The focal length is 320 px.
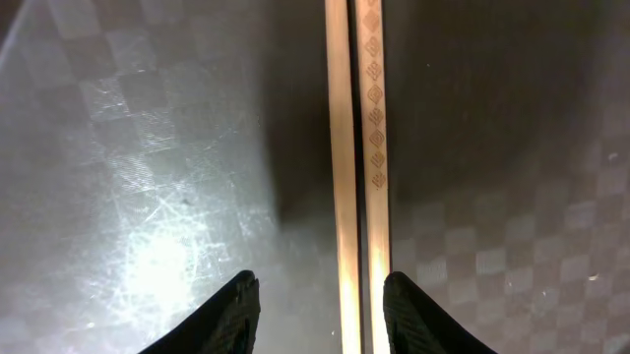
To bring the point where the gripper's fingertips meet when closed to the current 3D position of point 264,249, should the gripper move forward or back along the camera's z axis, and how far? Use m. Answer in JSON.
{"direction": "forward", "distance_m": 0.024}

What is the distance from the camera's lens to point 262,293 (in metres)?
0.125

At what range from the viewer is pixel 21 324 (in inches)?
4.69

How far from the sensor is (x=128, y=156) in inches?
4.13

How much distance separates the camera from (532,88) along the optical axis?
0.110 meters

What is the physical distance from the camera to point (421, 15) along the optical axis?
0.329 ft

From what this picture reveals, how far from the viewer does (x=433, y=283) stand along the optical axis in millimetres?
131

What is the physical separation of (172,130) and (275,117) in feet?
0.110

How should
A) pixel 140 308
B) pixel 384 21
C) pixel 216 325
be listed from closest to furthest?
pixel 216 325 → pixel 384 21 → pixel 140 308

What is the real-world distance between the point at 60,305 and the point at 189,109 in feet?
0.296

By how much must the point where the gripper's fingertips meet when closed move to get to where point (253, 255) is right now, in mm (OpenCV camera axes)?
(-23, -5, 25)

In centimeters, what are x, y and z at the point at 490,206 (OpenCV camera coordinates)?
(6.7, 1.1, 12.3)

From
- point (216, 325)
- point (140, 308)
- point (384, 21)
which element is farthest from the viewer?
point (140, 308)

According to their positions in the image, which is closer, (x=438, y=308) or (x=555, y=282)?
(x=438, y=308)

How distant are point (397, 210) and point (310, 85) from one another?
2.20 inches

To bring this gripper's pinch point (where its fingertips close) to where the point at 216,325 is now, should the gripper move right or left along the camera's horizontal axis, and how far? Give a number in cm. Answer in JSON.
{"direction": "left", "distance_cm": 2.0}

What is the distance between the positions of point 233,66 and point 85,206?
0.230ft

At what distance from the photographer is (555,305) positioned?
140 mm

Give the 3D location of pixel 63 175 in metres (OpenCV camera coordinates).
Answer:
(-0.084, -0.001, 0.105)

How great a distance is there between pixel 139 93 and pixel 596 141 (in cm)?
16.2

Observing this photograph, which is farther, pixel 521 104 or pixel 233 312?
pixel 521 104

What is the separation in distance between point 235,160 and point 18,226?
3.06 inches

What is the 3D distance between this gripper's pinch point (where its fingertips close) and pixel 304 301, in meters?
0.036

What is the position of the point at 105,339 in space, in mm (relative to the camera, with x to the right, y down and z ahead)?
(-83, 64, 125)

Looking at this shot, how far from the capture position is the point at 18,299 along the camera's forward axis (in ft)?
0.381

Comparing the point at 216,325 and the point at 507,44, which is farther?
the point at 507,44

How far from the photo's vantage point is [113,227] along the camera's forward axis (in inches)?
4.40
